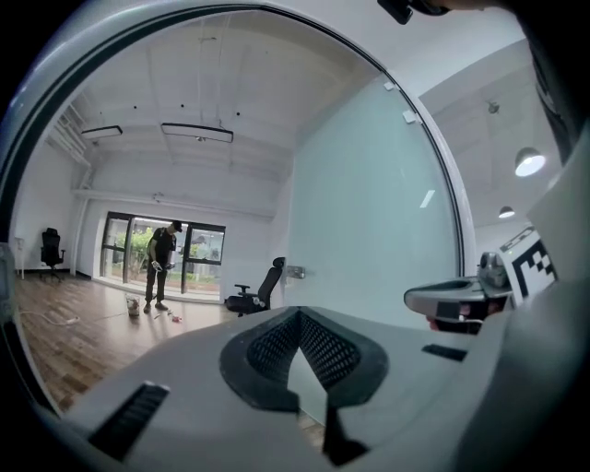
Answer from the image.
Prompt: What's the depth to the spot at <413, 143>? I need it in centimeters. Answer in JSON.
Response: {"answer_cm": 42}

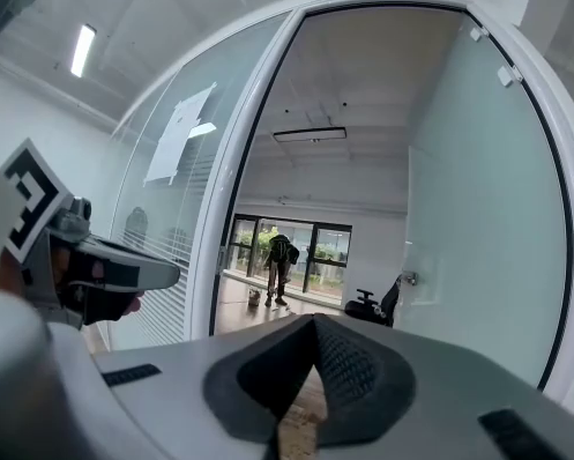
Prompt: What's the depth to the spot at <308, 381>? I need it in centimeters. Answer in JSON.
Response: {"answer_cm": 121}

